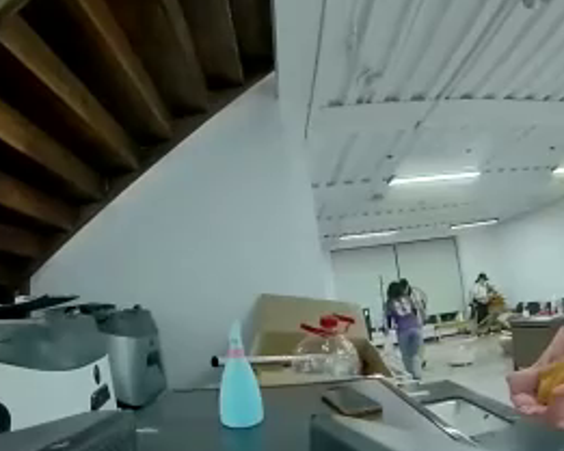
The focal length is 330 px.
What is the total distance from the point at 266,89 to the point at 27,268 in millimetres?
2012

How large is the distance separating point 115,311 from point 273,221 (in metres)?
1.070

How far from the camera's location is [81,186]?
161.5 cm

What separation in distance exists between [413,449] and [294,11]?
1832mm

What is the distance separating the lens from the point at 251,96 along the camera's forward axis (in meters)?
2.137

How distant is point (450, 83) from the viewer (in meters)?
2.688

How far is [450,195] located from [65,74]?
17.540 feet

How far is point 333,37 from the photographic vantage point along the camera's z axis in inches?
80.90

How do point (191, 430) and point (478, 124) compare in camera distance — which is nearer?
point (191, 430)

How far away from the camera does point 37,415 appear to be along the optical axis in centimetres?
49.7

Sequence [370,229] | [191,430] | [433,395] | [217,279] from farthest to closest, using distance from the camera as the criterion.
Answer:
1. [370,229]
2. [217,279]
3. [433,395]
4. [191,430]

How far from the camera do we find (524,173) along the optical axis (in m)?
4.612

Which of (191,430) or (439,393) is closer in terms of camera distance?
(191,430)

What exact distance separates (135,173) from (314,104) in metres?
1.375

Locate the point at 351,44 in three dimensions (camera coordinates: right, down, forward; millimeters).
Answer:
(498, -1245, 2136)

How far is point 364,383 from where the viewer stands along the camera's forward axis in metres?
0.801

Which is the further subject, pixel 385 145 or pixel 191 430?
pixel 385 145

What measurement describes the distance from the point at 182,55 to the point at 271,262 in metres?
1.244

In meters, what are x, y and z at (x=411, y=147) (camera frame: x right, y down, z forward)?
(1.572, -0.941, 3.889)

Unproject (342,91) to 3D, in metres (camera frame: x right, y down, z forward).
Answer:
(0.523, -1.123, 2.694)

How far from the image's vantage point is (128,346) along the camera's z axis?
121.7 centimetres

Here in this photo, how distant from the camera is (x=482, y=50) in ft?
7.395

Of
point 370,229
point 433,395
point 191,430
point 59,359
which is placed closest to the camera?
point 191,430
